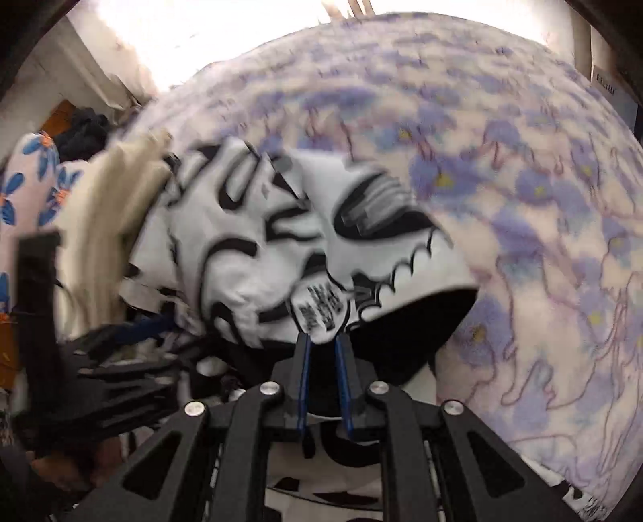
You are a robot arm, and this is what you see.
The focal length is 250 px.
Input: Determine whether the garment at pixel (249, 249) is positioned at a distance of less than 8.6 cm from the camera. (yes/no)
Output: no
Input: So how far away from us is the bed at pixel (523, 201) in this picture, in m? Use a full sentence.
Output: From where the picture was taken, the bed at pixel (523, 201) is about 0.130 m away.
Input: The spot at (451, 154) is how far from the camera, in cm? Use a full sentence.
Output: Seen from the camera, the spot at (451, 154) lies at a depth of 16.0 cm.
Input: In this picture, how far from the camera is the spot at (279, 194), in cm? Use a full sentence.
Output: Seen from the camera, the spot at (279, 194) lies at a depth of 15.3 cm.
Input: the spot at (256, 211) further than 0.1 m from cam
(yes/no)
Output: yes
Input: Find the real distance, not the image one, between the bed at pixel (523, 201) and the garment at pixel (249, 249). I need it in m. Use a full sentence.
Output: The garment at pixel (249, 249) lies at a distance from the bed at pixel (523, 201) of about 0.198 m.
